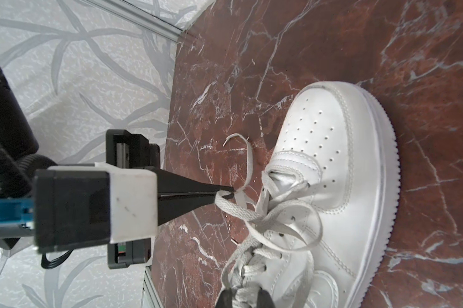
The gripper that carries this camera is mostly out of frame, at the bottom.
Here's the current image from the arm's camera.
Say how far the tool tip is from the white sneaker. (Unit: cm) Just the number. 7.4
